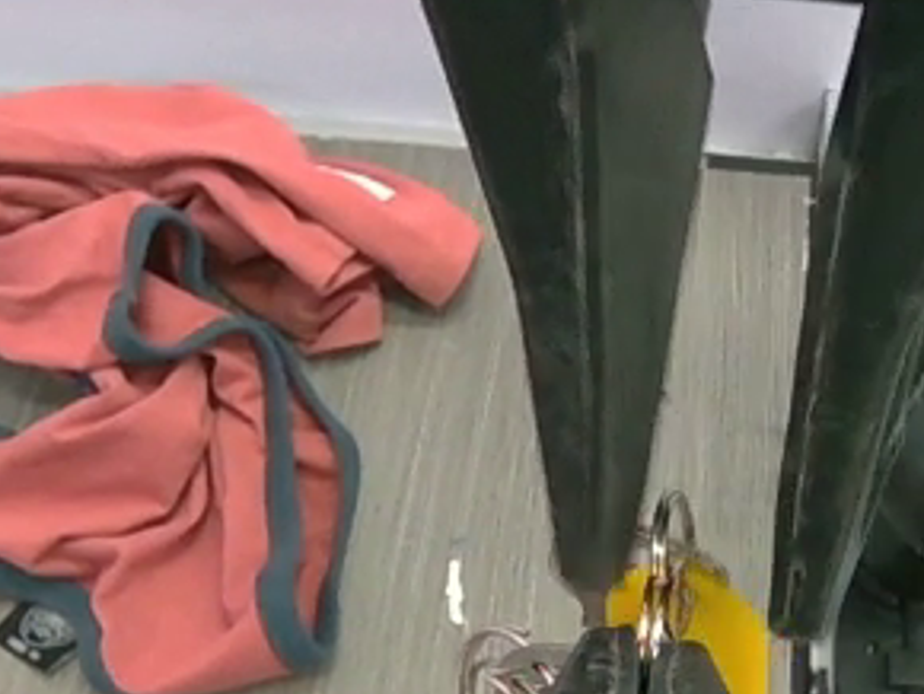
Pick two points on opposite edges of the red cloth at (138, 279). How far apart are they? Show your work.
Real size ≈ 26.4 cm
Edge pixels: (19, 598), (209, 91)
Size in pixels = √((209 - 19)² + (598 - 91)²) = 541 px
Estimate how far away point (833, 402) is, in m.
0.120
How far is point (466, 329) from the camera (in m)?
0.634
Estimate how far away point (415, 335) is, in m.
0.631
